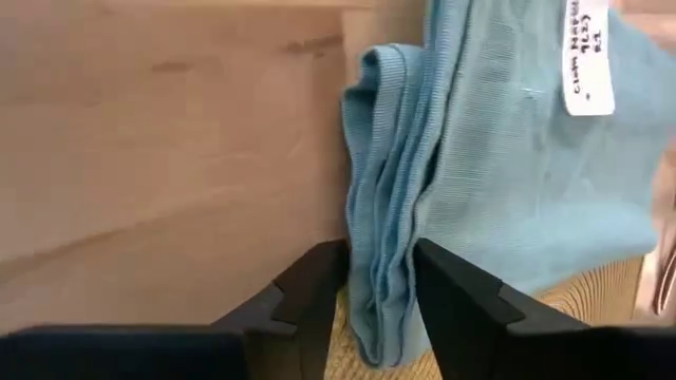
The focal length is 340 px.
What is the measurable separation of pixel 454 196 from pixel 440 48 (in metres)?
0.05

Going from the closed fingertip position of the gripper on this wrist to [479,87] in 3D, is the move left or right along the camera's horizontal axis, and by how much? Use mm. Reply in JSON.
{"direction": "right", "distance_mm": 35}

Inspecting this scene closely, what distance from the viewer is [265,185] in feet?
0.31

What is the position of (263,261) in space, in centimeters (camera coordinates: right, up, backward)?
(-2.2, -1.9, -9.8)

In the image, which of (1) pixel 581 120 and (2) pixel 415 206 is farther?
(1) pixel 581 120

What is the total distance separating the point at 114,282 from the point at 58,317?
12 mm

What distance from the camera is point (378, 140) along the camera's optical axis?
99 millimetres

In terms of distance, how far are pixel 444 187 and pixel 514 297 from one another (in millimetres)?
49

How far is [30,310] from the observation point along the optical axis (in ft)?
0.23

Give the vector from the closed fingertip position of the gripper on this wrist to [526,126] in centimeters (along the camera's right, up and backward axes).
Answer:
(6.1, 4.5, -2.0)

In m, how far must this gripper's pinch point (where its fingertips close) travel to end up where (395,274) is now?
0.01

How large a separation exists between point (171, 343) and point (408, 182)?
7.7 cm

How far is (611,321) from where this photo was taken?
24.9 cm

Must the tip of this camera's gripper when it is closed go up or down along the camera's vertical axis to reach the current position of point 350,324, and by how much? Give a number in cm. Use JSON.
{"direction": "down", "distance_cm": 2.2}

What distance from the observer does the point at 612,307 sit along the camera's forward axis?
249 mm

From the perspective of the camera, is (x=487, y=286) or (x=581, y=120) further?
(x=581, y=120)

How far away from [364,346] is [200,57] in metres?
0.10

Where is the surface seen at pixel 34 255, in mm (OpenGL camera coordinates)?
(-63, -13, -69)

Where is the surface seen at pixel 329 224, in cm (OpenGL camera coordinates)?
(-0.4, -1.0, -10.6)

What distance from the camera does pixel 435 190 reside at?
0.11 m

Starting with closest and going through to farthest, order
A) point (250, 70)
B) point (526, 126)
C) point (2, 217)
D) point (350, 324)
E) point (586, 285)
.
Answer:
point (2, 217) → point (250, 70) → point (350, 324) → point (526, 126) → point (586, 285)

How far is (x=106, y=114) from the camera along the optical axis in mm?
71

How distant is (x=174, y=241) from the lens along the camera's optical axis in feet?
0.28

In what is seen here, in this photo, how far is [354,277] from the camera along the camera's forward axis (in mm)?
103

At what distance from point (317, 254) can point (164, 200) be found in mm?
39

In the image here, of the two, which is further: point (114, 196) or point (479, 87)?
point (479, 87)

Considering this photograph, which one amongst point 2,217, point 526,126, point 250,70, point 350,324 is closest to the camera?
point 2,217
